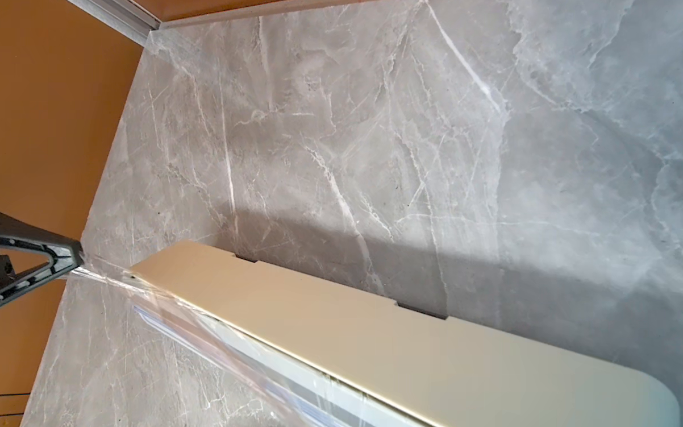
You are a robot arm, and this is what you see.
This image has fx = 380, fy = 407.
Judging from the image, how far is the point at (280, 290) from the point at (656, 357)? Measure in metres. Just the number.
0.203

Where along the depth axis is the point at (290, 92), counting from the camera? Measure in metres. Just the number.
0.376

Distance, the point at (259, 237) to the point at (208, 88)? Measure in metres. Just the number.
0.219

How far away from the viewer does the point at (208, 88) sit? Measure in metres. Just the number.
0.477

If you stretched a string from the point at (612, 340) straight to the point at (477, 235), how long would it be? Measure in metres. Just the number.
0.084

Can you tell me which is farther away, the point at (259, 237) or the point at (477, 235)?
point at (259, 237)

